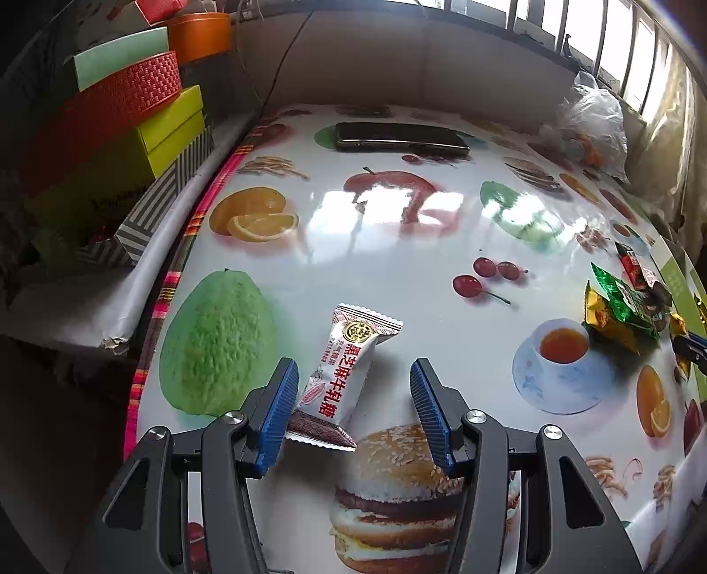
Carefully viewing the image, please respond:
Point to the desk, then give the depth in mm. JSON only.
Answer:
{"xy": [397, 247], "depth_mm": 181}

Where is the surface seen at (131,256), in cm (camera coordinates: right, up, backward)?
(-18.3, 3.4, -17.0)

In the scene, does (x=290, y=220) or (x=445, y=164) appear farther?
(x=445, y=164)

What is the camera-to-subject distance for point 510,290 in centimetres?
16.3

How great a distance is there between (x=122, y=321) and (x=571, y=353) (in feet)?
1.048

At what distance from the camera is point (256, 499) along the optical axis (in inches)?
3.64

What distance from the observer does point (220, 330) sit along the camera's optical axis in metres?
0.140

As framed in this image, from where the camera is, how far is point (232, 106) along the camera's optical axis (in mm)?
369

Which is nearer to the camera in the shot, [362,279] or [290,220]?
[362,279]

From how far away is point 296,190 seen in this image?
21.9 cm

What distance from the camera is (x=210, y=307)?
0.485ft

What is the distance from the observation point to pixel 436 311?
0.502ft

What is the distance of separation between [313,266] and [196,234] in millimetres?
106

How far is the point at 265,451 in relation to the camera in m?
0.069

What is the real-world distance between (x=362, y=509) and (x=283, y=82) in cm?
55.0

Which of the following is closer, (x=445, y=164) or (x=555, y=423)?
(x=555, y=423)

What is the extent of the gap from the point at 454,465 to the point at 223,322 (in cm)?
13.4

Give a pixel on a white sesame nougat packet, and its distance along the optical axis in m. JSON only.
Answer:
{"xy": [345, 373], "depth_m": 0.110}

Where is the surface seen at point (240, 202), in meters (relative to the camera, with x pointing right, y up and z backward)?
(-0.095, 0.081, -0.209)
